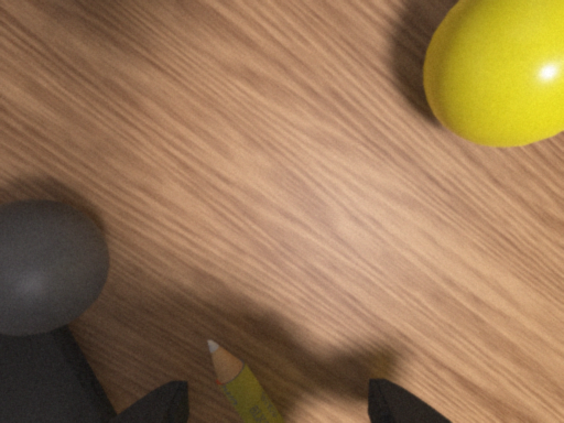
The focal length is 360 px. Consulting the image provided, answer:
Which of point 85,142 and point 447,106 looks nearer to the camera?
point 447,106

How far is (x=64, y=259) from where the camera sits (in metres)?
0.102

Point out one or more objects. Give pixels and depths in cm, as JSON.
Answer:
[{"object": "ball", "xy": [47, 266], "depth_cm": 9.8}]

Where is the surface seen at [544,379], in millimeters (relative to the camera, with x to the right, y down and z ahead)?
(116, 74, 157)

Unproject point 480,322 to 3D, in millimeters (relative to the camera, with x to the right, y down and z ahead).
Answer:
(84, 47, 150)

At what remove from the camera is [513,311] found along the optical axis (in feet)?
0.492

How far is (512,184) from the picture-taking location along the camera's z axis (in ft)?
0.457

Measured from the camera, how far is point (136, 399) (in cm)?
15.0

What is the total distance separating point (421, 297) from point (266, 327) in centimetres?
6.5

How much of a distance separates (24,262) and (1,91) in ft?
0.224

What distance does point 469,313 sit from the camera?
0.149m

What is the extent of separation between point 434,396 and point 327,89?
138mm

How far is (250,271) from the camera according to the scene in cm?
14.1

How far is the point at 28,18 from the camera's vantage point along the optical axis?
0.120 metres

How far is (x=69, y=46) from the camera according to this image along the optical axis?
122 millimetres

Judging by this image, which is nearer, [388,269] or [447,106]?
[447,106]

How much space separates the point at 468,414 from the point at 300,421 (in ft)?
0.249
